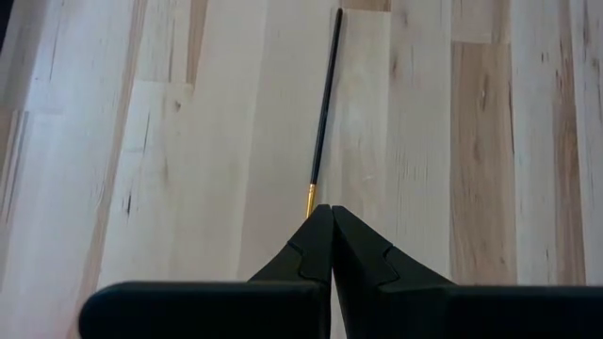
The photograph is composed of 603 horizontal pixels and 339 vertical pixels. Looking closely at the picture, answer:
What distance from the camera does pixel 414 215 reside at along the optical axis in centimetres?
20.1

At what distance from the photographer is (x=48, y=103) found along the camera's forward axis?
21.0 cm

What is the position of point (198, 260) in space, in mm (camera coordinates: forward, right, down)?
(194, -67, 57)

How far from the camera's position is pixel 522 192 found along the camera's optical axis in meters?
0.20

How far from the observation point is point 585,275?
0.20m

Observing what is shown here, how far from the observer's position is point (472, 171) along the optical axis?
0.676 feet

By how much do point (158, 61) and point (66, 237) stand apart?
13.3 centimetres

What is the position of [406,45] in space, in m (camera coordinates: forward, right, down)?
(0.221, 0.075, -0.092)

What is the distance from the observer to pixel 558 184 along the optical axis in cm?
20.5

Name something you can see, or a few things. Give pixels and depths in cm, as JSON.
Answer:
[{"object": "thin dark-handled brush", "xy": [326, 104], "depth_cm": 21.2}]

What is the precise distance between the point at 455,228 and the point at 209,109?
18.4cm

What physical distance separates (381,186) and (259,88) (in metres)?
0.11

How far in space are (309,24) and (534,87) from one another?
169 mm

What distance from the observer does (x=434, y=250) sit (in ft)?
0.65

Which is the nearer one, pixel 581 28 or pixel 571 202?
pixel 571 202

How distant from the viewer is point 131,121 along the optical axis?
0.684 ft
